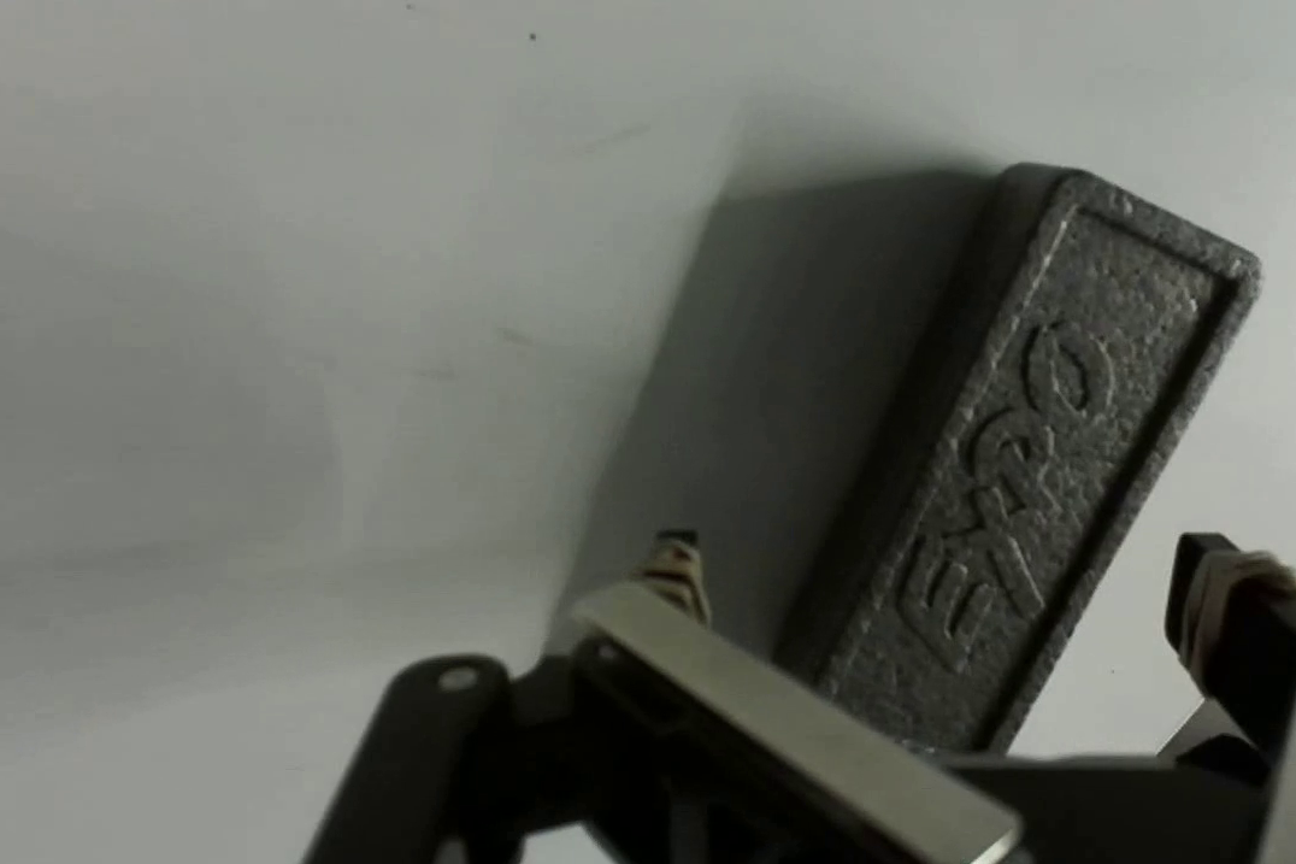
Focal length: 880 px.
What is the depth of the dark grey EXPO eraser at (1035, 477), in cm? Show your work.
True size ≈ 5.5 cm
Edges: (889, 405), (1132, 525)
Size in pixels = √((1132 − 889)² + (525 − 405)²) = 271 px
Depth = focal length × true size ÷ size in pixels = 880 × 5.5 ÷ 271 = 17.9 cm
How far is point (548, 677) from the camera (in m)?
0.11
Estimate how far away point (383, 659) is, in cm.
19.6
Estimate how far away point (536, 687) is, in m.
0.11
